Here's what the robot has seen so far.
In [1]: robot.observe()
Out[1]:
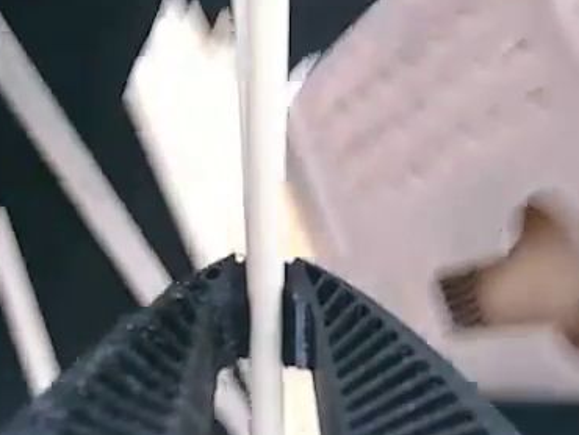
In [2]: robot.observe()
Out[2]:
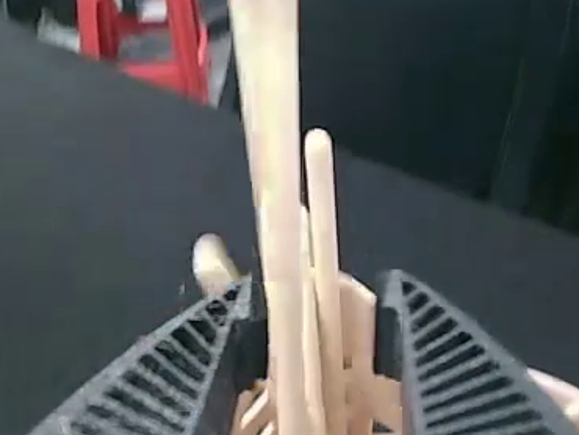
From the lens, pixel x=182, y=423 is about 94 mm away.
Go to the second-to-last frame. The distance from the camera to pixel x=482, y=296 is 228 mm.
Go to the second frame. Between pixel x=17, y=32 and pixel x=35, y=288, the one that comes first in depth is pixel x=35, y=288.
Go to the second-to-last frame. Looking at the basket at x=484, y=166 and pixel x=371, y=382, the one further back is the basket at x=484, y=166.
